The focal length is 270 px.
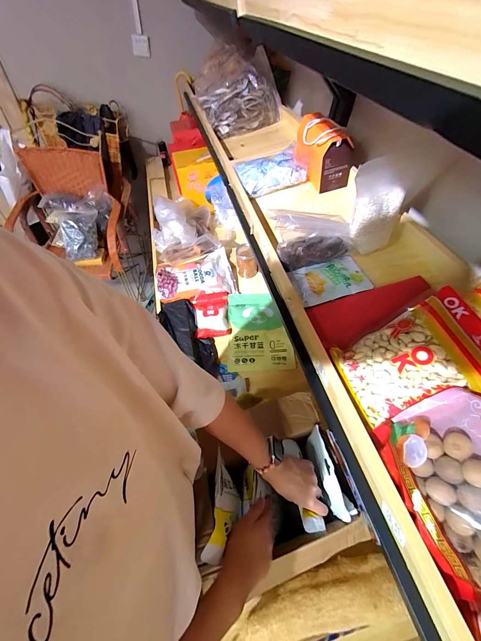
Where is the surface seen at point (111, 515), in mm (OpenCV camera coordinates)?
(-101, 153, 208)

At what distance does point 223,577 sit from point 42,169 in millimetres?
1902

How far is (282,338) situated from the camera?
94.1cm

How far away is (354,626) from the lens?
1.624ft

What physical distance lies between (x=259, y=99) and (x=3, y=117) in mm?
1545

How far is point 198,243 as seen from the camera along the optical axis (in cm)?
115.5

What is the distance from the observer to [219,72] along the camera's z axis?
121.6 centimetres

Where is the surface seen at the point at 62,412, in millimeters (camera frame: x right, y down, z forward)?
(-125, 65, 187)

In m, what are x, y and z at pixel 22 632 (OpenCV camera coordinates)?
(-0.122, 0.174, 0.148)

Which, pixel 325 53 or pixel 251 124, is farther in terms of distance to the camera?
pixel 251 124

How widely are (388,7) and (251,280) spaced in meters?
0.883

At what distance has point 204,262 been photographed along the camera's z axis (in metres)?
1.111

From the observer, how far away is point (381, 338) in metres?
0.406

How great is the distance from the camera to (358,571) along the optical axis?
0.531 metres

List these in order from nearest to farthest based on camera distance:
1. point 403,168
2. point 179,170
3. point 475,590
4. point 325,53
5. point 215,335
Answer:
point 475,590
point 325,53
point 403,168
point 215,335
point 179,170

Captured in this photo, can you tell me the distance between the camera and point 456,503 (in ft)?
0.919

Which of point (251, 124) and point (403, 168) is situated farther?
point (251, 124)

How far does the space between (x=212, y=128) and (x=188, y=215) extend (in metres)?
0.354

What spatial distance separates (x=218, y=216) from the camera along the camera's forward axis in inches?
50.74

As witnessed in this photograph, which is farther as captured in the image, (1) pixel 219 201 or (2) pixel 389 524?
(1) pixel 219 201

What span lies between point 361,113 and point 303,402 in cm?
78.3

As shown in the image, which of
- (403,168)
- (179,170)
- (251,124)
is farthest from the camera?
(179,170)

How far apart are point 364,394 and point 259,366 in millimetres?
514
